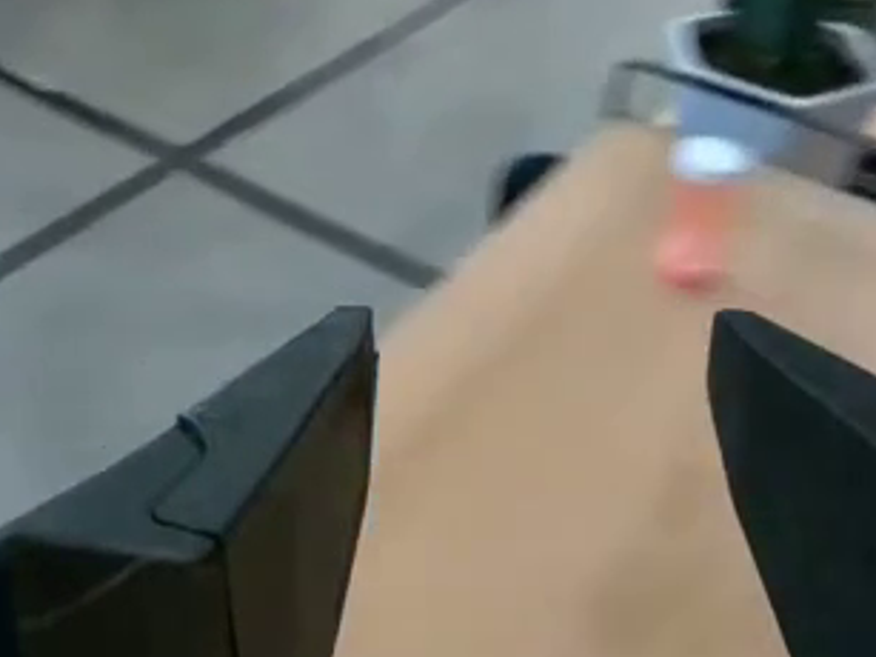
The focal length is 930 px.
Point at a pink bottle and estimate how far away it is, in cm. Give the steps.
Location: (714, 161)
Opposite edges: (678, 287), (719, 138)
Span in the image = sqrt((719 - 678)^2 + (287 - 138)^2) = 155 px
Physical span ≈ 6.7 cm
Distance = focal length * physical span / span in the image = 930 * 6.7 / 155 = 40.2 cm
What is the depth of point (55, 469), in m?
1.453
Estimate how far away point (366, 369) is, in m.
0.094
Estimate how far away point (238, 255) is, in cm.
189.7
